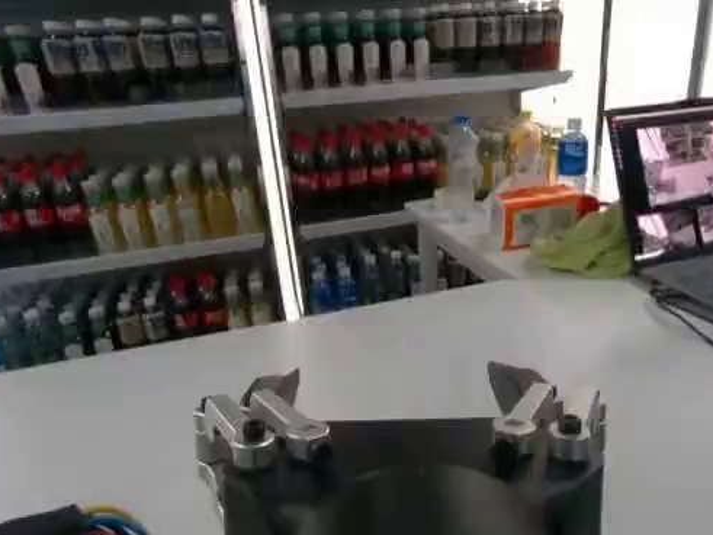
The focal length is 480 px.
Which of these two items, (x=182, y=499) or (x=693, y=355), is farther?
(x=693, y=355)

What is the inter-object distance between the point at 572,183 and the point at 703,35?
1.825m

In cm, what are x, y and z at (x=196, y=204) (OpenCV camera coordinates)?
(-42.7, -16.9, 131.8)

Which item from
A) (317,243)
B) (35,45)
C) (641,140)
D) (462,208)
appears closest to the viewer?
(641,140)

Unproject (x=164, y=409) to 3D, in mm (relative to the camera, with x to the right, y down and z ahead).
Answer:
(-193, 143, 492)

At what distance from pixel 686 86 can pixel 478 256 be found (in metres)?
2.068

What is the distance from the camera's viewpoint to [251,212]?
1.347 m

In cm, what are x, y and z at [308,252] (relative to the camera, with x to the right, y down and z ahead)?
(-15.4, -4.9, 158.5)

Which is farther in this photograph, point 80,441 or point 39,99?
point 39,99

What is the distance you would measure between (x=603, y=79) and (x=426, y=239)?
0.699 m

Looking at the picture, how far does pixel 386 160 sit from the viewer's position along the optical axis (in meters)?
1.393

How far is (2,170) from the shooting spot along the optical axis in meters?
1.303

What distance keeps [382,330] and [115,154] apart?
1291 mm

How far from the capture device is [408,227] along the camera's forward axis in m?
1.646

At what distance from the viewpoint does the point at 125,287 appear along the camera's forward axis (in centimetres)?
148.4

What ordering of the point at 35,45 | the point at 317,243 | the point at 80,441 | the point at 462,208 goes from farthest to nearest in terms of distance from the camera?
the point at 317,243 > the point at 35,45 > the point at 462,208 > the point at 80,441

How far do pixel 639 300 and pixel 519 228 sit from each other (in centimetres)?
26.4

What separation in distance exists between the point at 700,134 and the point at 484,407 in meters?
0.594

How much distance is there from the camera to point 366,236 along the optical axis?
1.623 m

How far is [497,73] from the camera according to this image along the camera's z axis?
1432mm

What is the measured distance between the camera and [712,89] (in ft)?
7.165

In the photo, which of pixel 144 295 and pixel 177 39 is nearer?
pixel 177 39

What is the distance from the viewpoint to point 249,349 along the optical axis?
0.589 meters
